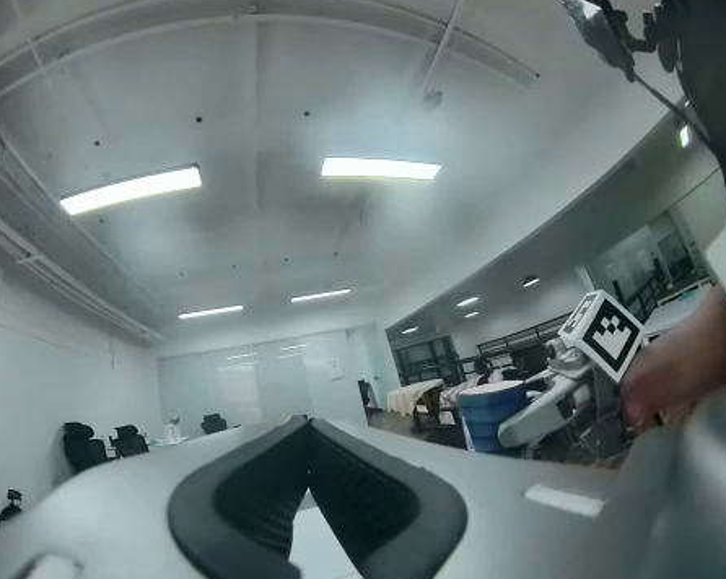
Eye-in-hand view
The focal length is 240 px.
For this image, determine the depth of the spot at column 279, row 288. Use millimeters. 5990
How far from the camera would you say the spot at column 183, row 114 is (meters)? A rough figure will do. 1.71
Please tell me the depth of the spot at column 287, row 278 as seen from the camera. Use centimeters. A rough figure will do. 589
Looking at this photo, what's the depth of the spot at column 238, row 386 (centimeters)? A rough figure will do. 496
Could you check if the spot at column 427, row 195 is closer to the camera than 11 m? yes
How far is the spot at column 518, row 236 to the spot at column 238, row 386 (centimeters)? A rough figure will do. 604
